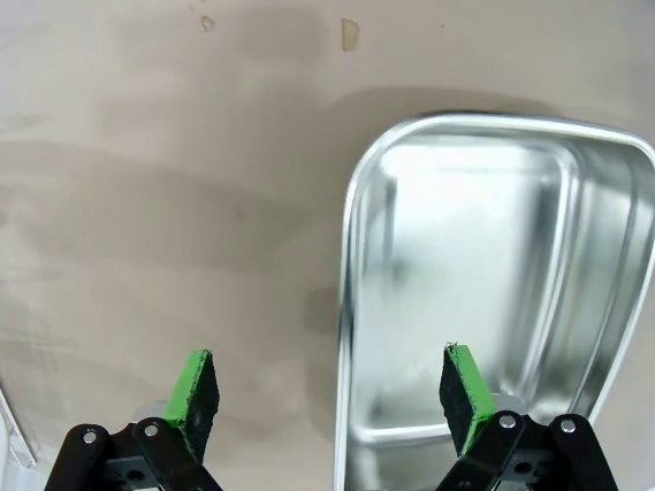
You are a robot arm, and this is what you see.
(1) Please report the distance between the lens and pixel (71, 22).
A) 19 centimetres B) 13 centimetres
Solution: B
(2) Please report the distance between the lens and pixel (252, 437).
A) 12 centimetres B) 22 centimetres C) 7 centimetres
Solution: B
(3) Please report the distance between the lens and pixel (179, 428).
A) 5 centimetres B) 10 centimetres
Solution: B
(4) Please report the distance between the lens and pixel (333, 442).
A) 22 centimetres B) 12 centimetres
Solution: A
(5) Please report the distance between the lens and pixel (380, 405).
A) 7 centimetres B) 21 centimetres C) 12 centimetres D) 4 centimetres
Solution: B
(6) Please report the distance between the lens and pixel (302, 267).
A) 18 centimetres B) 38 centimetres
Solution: A
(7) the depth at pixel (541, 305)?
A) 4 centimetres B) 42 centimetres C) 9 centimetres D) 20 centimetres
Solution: D
